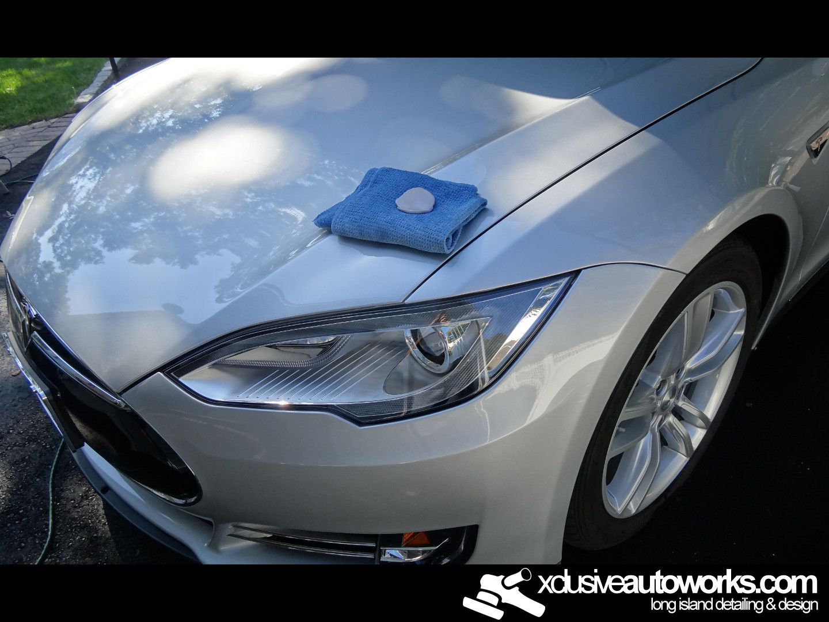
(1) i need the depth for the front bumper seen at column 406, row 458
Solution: 1.34 m
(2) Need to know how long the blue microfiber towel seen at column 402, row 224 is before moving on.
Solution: 0.27 m
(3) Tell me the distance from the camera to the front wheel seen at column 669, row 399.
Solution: 1.72 m
